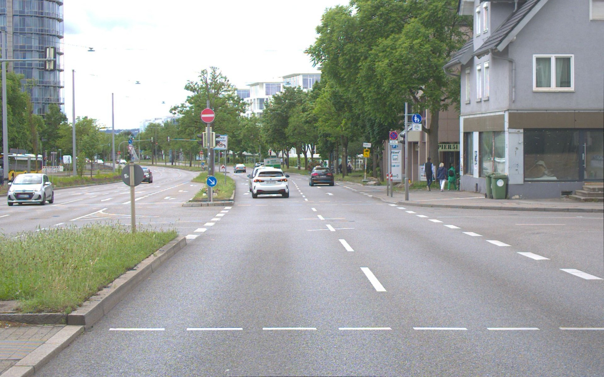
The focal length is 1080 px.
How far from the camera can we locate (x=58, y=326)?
32.2 feet

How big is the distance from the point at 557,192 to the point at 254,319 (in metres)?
34.7

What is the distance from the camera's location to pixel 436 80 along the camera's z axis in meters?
63.2

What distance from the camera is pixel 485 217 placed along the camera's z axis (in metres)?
32.2

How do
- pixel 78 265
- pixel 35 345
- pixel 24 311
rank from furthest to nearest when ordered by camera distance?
pixel 78 265 > pixel 24 311 > pixel 35 345

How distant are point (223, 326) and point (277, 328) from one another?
0.54 metres

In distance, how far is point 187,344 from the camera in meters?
9.28

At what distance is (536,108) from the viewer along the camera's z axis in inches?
1713

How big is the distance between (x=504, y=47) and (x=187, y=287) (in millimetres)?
31781

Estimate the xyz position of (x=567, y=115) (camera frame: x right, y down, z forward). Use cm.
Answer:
(1081, -277, 4356)

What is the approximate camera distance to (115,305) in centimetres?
1101

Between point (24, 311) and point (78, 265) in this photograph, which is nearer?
point (24, 311)

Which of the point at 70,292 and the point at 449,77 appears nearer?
the point at 70,292

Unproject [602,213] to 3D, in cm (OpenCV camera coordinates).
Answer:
(1015, 95, 3615)

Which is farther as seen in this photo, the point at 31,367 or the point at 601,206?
the point at 601,206

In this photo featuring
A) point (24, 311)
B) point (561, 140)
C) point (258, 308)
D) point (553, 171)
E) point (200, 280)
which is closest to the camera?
point (24, 311)

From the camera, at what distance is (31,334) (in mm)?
9440

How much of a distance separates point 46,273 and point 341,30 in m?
51.3

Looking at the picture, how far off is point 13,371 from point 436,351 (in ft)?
11.3

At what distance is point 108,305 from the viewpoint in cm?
1067

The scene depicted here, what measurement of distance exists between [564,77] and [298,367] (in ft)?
123

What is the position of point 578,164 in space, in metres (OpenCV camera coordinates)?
(11.33, -0.83, 43.80)

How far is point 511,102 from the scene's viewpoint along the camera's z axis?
45.1 m
